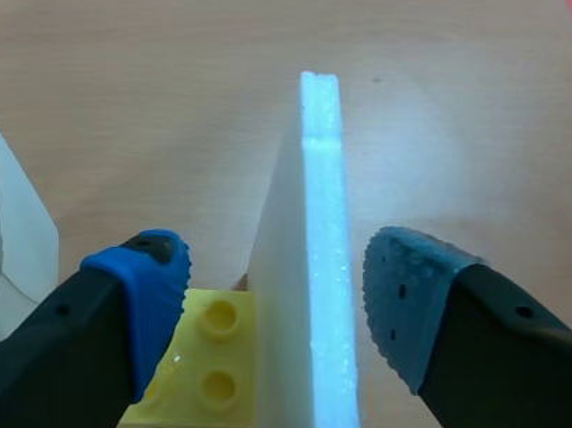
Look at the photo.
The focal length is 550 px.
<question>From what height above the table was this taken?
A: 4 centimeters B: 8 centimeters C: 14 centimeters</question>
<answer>C: 14 centimeters</answer>
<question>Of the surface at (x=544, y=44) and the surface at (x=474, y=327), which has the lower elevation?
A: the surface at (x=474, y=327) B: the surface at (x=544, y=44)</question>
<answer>B: the surface at (x=544, y=44)</answer>
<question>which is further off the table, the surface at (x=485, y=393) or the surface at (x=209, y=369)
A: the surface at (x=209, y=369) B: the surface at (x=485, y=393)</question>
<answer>B: the surface at (x=485, y=393)</answer>
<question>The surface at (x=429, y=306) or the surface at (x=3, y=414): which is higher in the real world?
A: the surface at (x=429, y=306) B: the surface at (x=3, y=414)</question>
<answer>B: the surface at (x=3, y=414)</answer>
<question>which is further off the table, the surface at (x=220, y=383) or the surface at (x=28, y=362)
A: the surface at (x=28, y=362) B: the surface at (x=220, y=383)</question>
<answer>A: the surface at (x=28, y=362)</answer>
